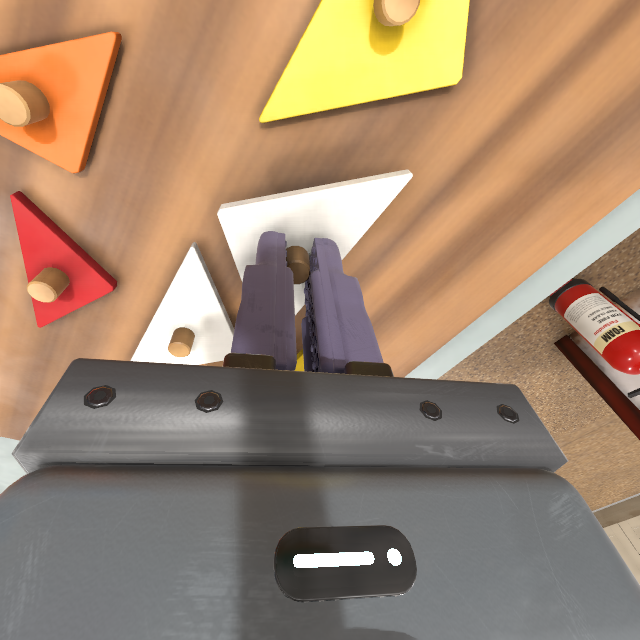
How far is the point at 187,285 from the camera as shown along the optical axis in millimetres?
179

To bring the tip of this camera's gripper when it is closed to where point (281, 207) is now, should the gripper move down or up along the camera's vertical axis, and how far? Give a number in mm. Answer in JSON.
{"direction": "up", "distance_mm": 21}

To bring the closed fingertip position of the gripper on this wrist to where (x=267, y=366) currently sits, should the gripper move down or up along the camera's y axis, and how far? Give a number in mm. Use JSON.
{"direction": "down", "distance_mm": 37}

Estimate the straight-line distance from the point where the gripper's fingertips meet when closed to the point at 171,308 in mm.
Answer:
84

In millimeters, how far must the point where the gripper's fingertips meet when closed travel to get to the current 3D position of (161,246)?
73

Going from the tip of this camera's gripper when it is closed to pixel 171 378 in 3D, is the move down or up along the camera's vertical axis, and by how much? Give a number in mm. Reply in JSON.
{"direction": "down", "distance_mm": 37}

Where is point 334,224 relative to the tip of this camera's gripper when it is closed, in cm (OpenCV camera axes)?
(1.7, -1.6, -0.6)

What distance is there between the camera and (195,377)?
63mm

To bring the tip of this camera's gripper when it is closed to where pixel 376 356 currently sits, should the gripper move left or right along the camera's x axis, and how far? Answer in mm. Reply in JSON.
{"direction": "right", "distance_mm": 27}

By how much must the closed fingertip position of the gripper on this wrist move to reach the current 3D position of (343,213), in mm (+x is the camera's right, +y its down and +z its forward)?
(21, -19, -9)

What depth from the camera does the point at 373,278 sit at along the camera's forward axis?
19.4 centimetres

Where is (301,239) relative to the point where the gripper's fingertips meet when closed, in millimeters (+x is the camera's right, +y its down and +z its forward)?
(3, -10, -3)

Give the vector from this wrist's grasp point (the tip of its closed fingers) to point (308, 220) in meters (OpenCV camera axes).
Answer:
(0.006, -0.017, -0.009)

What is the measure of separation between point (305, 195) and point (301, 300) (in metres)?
0.05

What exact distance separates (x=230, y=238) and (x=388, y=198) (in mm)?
69

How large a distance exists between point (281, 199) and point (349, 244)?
0.118 feet

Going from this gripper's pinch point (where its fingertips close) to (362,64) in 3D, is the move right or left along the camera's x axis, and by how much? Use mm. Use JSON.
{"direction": "right", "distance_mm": 27}

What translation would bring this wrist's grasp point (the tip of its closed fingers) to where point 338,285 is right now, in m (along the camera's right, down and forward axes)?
(0.017, 0.014, -0.036)

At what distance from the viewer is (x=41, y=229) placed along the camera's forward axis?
0.15 m

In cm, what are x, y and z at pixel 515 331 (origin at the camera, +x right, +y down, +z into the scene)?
(85.2, 5.0, 145.8)
